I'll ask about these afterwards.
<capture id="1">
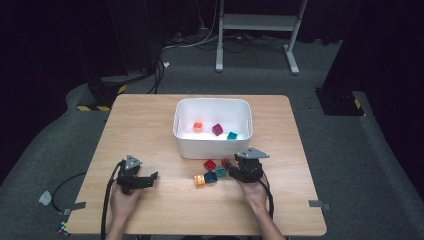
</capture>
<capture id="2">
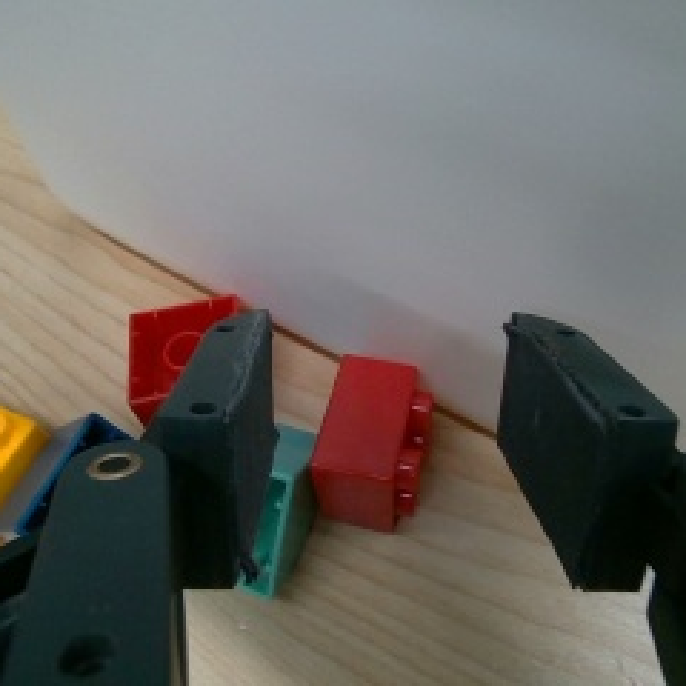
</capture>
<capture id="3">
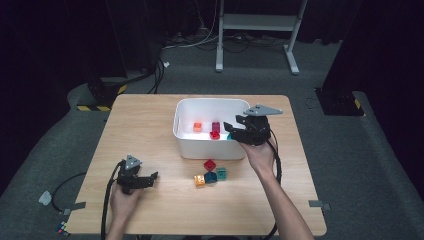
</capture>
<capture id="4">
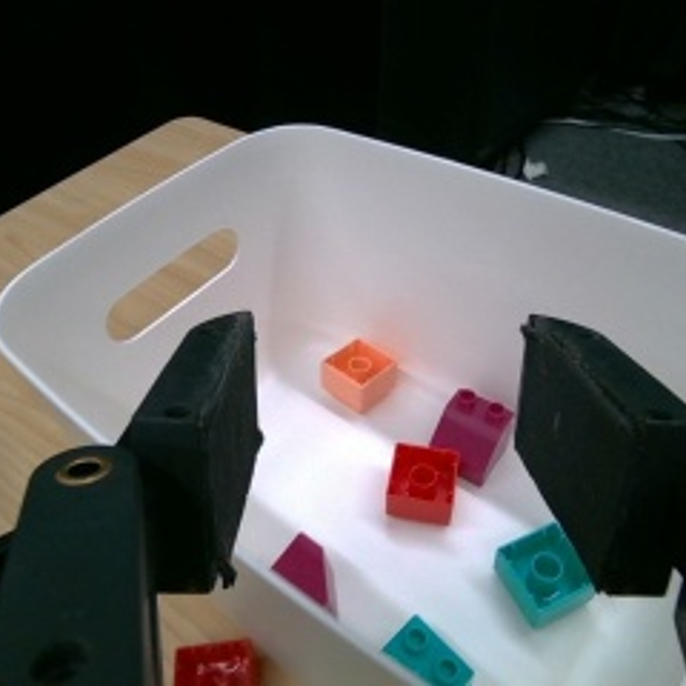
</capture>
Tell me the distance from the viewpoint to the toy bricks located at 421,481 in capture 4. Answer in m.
0.309 m
